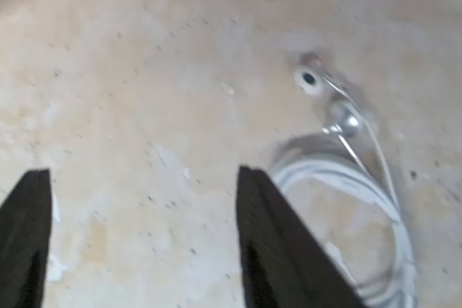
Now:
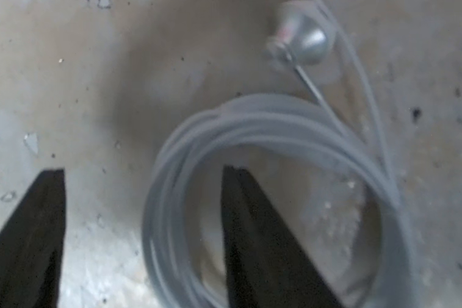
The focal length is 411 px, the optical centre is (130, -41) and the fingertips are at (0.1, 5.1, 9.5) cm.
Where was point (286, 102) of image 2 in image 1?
[336, 159]
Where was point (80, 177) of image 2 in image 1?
[214, 196]
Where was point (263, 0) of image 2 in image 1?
[322, 99]
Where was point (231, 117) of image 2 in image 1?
[305, 164]
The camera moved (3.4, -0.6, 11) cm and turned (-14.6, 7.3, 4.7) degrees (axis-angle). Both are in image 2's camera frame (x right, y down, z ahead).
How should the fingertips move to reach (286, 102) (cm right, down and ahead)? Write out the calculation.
In image 1: (336, 159)
Lens distortion: small, but non-square pixels can throw off triangulation
Depth ~ 10.6 cm
Right of the camera ~ 4.0 cm
Down from the camera ~ 3.5 cm
From the fingertips = (right, down, depth) - fingertips = (4.0, 3.5, 10.6) - (0.1, 5.1, 9.5) = (3.9, -1.6, 1.1) cm
Would the fingertips close on that exact spot? no
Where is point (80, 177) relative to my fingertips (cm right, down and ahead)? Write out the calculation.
In image 1: (214, 196)
Lens distortion: small, but non-square pixels can throw off triangulation
Depth ~ 11.5 cm
Right of the camera ~ -1.4 cm
Down from the camera ~ 5.7 cm
From the fingertips = (right, down, depth) - fingertips = (-1.4, 5.7, 11.5) - (0.1, 5.1, 9.5) = (-1.5, 0.6, 2.0) cm
Would the fingertips close on that exact spot? maybe
